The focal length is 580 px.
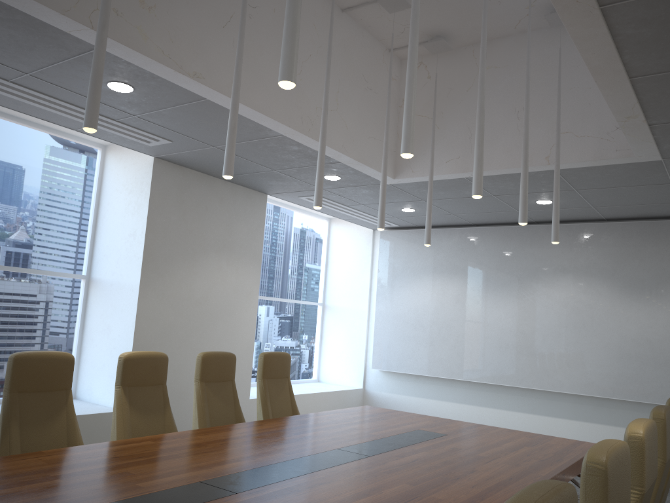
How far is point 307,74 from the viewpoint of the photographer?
5594 mm

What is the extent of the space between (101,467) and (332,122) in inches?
156

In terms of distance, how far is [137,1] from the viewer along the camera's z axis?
4.02m

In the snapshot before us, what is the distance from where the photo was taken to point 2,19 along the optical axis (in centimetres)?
372

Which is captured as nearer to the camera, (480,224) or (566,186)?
(566,186)

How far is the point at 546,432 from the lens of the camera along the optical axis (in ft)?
28.2

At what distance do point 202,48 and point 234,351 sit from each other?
4.42 metres

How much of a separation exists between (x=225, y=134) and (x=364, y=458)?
347 centimetres

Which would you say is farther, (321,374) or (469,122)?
(321,374)

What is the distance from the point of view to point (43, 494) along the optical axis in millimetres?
2549

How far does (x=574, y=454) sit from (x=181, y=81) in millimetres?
4088

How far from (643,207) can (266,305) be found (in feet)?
19.3

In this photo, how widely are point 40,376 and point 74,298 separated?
347cm

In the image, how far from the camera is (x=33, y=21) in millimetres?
3721

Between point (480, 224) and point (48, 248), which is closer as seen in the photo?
point (48, 248)

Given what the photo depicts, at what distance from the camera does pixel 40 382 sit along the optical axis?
381 cm

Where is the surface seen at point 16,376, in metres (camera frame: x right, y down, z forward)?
(-2.03, 0.80, 3.70)

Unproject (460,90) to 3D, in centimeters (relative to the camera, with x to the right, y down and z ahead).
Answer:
(144, -184, 663)

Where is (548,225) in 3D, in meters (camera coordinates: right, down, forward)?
(3.24, -0.39, 8.81)

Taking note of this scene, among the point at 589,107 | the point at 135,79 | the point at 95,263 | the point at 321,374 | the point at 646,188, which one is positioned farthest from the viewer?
the point at 321,374

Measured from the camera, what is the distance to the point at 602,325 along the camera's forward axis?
8191 mm

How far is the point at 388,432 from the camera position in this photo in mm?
4640

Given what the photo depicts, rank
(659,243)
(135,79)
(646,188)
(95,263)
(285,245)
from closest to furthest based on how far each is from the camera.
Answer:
(135,79) < (646,188) < (95,263) < (659,243) < (285,245)
